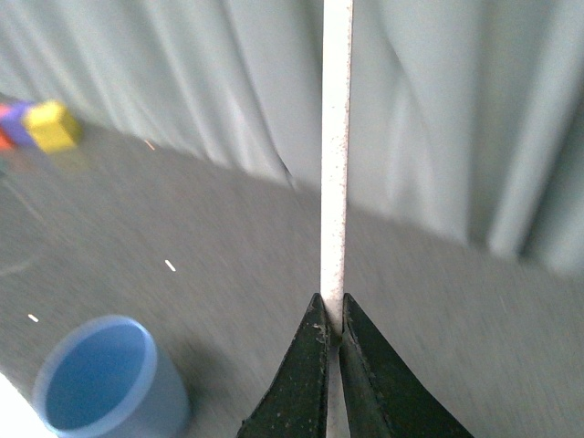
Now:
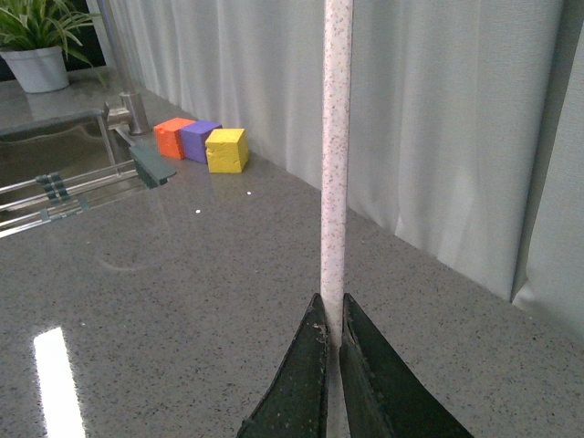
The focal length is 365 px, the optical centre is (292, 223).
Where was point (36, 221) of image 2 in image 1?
out of view
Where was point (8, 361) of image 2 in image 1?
out of view
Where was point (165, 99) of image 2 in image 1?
hidden
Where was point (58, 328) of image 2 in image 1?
out of view
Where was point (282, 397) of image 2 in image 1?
on the gripper
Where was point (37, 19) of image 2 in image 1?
out of view
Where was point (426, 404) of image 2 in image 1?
on the gripper
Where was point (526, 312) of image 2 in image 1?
hidden
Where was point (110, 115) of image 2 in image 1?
out of view
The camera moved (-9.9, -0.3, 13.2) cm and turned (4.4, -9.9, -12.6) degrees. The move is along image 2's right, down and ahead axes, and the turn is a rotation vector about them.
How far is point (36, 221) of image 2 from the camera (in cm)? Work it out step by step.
Same point in image 1: out of view, so can't triangulate
Depth by eye ≈ 60.1 cm
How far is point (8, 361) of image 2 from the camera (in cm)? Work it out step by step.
Same point in image 1: out of view, so can't triangulate
Depth by eye ≈ 34.6 cm
